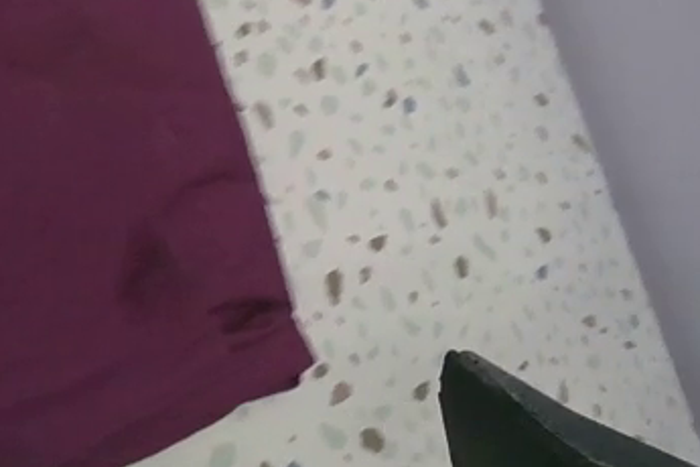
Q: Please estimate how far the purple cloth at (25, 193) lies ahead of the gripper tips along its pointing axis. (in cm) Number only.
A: 19.5
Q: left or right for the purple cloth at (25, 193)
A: left
